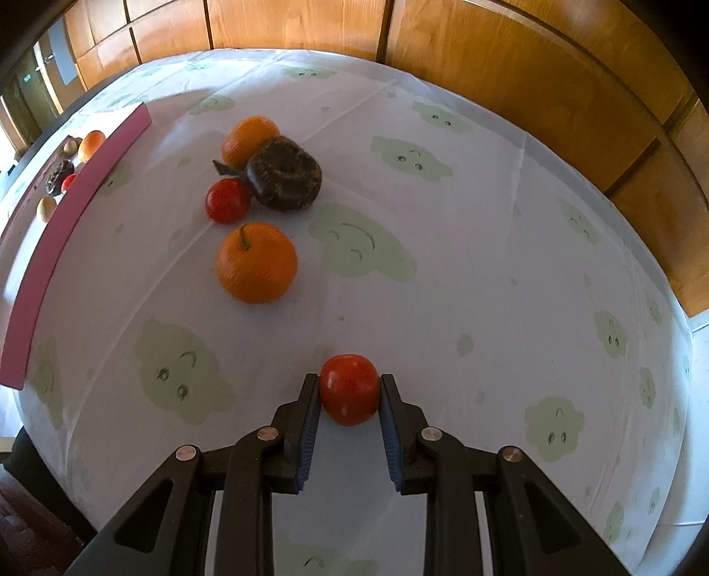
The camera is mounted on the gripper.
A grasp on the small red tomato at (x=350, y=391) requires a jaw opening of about 1.0 inches.
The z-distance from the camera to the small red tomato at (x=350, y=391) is 4.1 inches.
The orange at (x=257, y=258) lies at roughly 4.3 inches from the camera.
